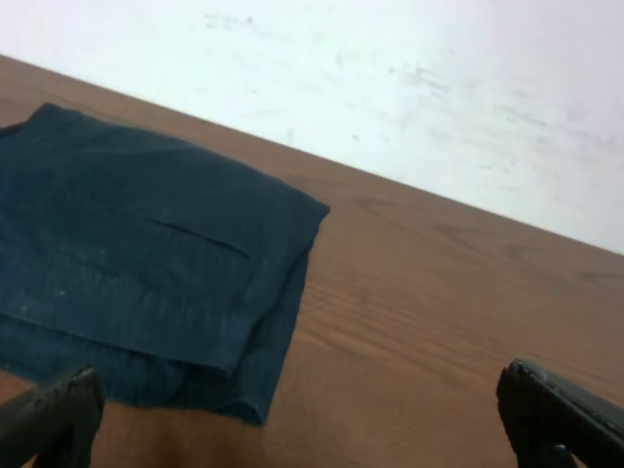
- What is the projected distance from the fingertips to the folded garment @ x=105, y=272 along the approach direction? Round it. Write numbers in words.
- fifteen centimetres
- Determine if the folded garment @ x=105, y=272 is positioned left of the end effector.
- yes
